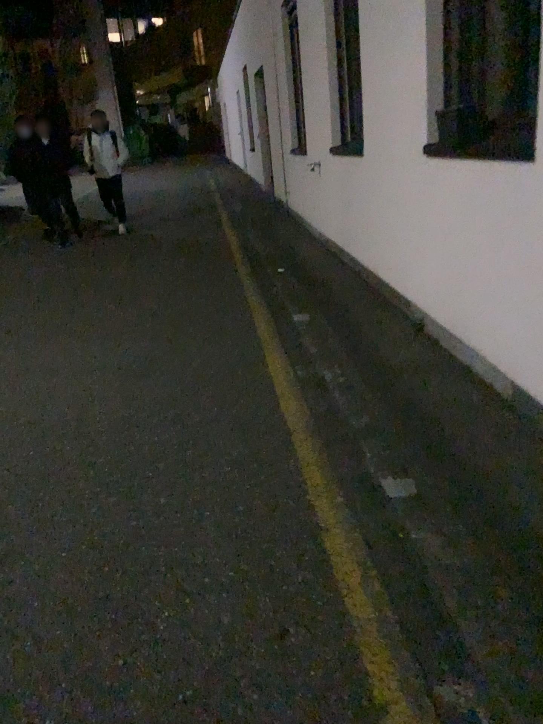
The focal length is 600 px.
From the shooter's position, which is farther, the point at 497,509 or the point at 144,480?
the point at 144,480

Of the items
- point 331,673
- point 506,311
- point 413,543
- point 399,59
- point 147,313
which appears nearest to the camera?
point 331,673

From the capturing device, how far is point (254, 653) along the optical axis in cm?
165

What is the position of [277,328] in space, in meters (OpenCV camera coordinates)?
(0.05, -0.18, 4.18)

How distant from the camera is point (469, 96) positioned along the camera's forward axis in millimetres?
3189

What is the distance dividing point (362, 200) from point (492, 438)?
2.94 meters

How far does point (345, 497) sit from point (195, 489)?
0.60m

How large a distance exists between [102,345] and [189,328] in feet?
2.04

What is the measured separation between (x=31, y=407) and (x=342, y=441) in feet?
5.70

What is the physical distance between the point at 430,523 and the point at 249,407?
1.28 metres

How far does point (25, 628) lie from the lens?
180 centimetres

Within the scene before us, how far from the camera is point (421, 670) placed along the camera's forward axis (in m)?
1.56

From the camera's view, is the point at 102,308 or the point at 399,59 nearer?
the point at 399,59

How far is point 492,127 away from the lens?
286 centimetres

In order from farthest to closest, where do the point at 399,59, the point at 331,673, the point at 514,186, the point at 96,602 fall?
the point at 399,59 > the point at 514,186 > the point at 96,602 > the point at 331,673

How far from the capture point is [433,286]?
11.8 feet

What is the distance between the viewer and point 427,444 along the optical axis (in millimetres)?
2502

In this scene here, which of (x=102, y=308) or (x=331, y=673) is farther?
(x=102, y=308)

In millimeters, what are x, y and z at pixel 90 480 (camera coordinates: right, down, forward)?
(-758, 535, 2535)

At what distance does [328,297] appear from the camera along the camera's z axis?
4664 mm

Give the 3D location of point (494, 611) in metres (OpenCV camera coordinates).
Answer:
(0.62, 0.71, 1.66)

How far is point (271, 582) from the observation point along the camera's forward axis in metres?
1.90

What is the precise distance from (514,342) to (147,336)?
98.5 inches
